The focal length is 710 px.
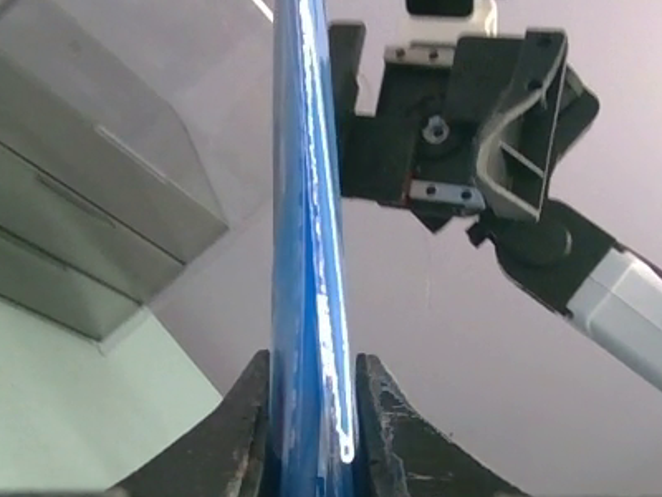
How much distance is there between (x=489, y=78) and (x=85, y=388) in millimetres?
381

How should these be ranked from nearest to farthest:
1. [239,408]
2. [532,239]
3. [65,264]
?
[239,408]
[532,239]
[65,264]

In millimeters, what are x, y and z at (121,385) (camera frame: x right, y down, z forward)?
(-179, 117, 604)

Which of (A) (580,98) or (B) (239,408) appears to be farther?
(A) (580,98)

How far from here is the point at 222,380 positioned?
79.7cm

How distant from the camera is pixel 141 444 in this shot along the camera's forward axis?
560 millimetres

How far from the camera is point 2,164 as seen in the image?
466 millimetres

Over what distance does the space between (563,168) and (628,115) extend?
3.28 inches

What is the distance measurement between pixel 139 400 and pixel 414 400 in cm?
31.9

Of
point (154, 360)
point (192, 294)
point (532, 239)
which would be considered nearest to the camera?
point (532, 239)

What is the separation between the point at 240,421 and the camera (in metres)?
0.102

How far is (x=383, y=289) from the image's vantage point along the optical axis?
2.595 ft

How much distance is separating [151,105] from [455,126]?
0.228 metres

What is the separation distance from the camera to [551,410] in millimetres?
769

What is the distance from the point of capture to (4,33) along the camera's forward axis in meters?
0.416

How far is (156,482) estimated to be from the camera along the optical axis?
80 mm

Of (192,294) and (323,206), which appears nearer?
(323,206)

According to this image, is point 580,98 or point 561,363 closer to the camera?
point 580,98

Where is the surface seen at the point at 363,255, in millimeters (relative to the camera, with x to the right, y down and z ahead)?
(36, 9, 793)

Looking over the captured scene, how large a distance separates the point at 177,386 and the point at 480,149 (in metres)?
0.468

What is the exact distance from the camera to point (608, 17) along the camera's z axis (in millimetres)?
740

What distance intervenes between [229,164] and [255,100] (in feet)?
0.189

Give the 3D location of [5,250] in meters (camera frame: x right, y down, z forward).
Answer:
(-0.233, 0.002, 0.510)
